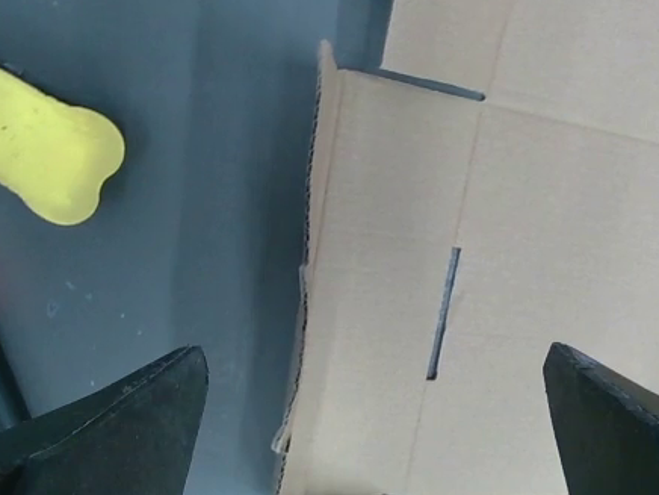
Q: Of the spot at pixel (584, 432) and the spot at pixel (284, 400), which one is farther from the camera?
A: The spot at pixel (284, 400)
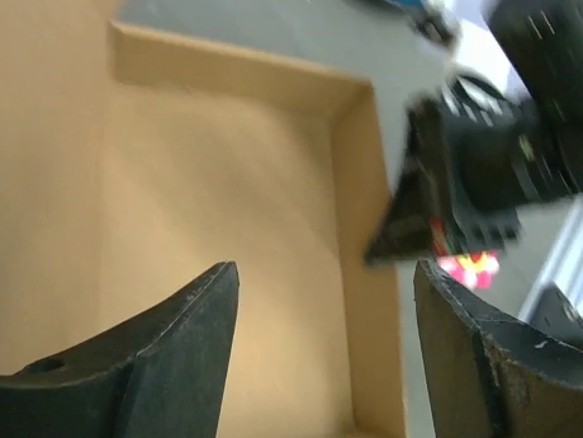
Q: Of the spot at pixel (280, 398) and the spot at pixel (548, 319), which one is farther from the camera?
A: The spot at pixel (548, 319)
